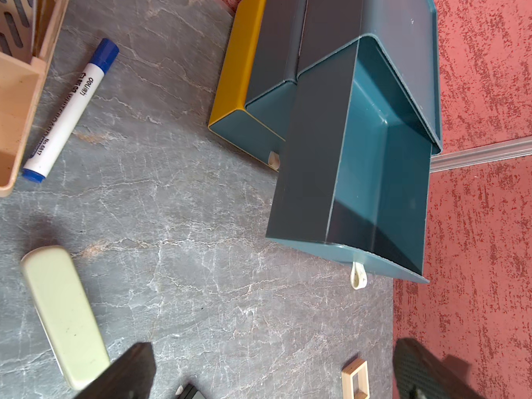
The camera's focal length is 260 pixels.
> How big is the sideways gap from the hand to the blue cap at pixel (107, 51), and which way?
16.2 cm to the left.
> Estimate the sideways and vertical offset of the blue-capped marker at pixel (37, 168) from the gripper's line of sight.
19.0 cm to the left, then 1.7 cm up.
> Tell me whether the jaws would still fall short of the blue cap at pixel (107, 51) once pushed 40 cm along their axis. (yes/no)
No.
> If the end effector wanted to touch the yellow strip, how should it shift along each of its own axes?
3.5 cm to the left, then 13.2 cm up, then 34.6 cm forward.
> How far forward must the end effector still travel before its fingertips draw level with the blue-capped marker?
Approx. 13.8 cm.
